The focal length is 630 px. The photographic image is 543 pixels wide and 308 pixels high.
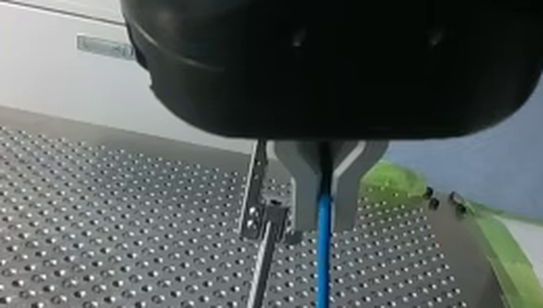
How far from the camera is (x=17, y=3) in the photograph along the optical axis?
1.130m

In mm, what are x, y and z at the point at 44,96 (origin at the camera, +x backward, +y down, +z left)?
(-1185, -105, 420)

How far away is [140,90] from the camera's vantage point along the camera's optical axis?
1177 mm

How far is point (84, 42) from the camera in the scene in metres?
1.151

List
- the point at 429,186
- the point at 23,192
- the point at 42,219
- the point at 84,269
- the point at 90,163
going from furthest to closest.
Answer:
1. the point at 429,186
2. the point at 90,163
3. the point at 23,192
4. the point at 42,219
5. the point at 84,269

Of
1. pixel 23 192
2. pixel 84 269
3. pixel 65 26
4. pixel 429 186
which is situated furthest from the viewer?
pixel 65 26

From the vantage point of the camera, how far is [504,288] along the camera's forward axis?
53.5 cm

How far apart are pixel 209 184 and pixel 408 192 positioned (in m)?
0.226

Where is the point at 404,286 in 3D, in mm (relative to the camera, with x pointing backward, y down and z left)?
(-504, 107, -108)

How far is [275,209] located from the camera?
30.3 cm

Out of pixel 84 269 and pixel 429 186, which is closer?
pixel 84 269

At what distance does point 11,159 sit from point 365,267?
0.337 m

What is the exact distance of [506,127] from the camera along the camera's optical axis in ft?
3.085

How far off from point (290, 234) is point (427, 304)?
22.6cm

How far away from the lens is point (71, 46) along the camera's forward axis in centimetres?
115.3

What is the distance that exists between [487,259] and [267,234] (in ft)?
1.140

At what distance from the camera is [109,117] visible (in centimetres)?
119.6

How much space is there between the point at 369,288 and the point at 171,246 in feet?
0.521

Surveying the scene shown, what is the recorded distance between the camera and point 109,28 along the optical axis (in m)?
1.140

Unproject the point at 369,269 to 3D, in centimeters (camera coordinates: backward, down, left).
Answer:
(-52.1, 9.6, -8.2)

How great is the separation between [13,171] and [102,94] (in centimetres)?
63.5

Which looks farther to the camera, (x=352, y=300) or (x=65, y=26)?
(x=65, y=26)

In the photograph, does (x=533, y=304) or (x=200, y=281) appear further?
(x=533, y=304)
